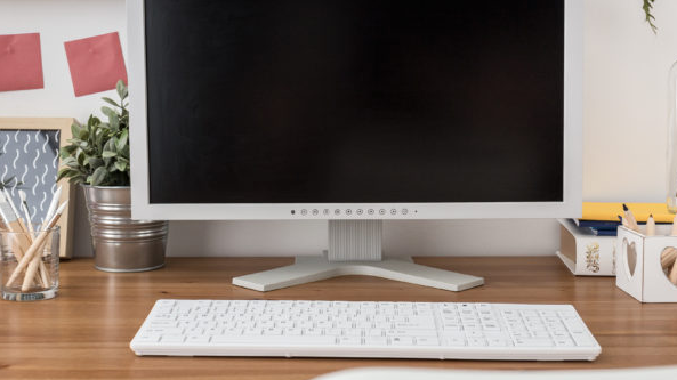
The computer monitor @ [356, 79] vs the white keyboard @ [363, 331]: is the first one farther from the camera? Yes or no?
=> yes
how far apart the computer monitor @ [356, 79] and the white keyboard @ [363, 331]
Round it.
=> 32 centimetres
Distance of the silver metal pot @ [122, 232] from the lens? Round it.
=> 119 centimetres
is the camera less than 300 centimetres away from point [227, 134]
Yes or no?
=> yes
